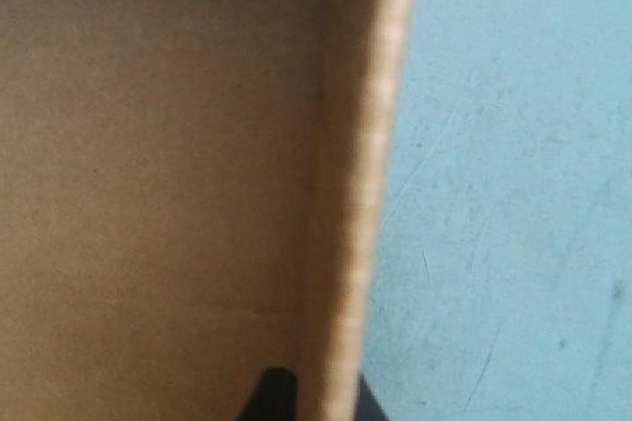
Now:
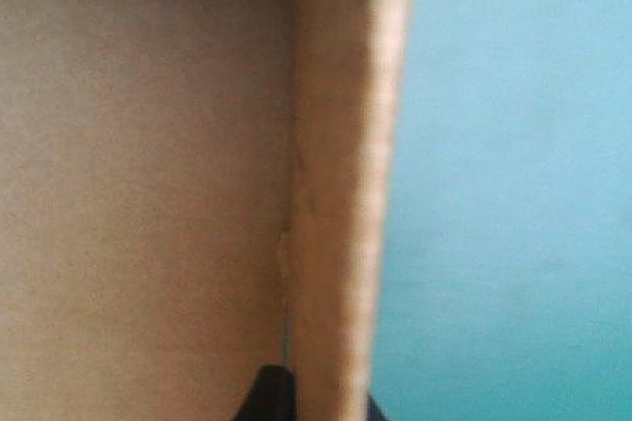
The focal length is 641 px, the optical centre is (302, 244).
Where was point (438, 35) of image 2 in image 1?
out of view
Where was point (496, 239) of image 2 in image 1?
out of view
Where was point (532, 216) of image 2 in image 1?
out of view
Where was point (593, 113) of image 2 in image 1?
out of view
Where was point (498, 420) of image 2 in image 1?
out of view
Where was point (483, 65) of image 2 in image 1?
out of view
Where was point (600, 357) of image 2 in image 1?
out of view
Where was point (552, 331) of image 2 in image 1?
out of view
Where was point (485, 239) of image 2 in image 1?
out of view
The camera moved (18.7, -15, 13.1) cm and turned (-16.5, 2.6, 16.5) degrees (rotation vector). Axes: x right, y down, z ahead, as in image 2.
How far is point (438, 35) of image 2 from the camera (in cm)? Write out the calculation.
Same point in image 1: out of view, so can't triangulate
Depth ≈ 16.2 cm
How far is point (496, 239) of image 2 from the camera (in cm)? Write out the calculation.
Same point in image 1: out of view, so can't triangulate
Depth ≈ 17.6 cm
